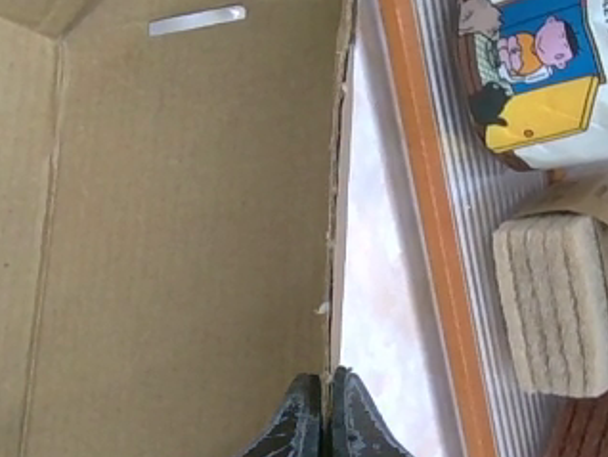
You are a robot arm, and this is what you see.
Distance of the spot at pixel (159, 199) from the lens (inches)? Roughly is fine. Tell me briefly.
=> The estimated depth of the spot at pixel (159, 199) from the camera is 8 in.
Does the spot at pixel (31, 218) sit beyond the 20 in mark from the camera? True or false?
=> false
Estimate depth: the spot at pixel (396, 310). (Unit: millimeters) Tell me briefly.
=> In this image, the depth of the spot at pixel (396, 310) is roughly 362 mm.
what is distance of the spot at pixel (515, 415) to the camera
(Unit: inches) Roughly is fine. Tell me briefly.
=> The camera sees the spot at pixel (515, 415) at a depth of 16 in.
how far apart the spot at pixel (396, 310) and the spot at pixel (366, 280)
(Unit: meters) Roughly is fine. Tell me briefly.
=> distance from the spot at pixel (396, 310) to the spot at pixel (366, 280) is roughly 0.03 m
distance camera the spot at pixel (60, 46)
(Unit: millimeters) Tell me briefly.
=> The estimated depth of the spot at pixel (60, 46) from the camera is 228 mm.
